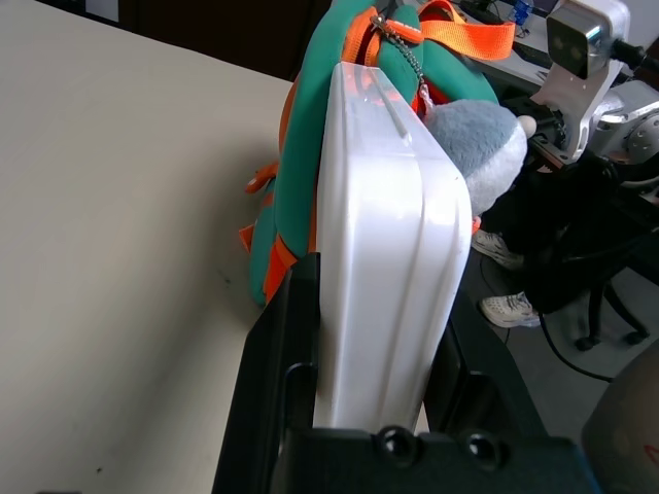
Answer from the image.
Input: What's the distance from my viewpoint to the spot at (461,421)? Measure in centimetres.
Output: The distance from the camera to the spot at (461,421) is 8.9 cm.
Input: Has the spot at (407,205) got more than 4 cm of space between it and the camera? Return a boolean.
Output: true
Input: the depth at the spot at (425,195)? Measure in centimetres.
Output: Seen from the camera, the spot at (425,195) lies at a depth of 7.8 cm.
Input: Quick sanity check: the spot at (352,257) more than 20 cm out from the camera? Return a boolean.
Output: false
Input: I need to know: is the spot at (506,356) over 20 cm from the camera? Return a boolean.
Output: false
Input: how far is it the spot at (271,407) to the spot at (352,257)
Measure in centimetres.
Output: Straight-line distance, the spot at (271,407) to the spot at (352,257): 3.1 cm.
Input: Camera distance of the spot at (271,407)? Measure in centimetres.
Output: The distance from the camera to the spot at (271,407) is 7.4 cm.
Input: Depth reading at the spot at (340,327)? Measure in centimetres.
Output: The depth of the spot at (340,327) is 8.8 cm.
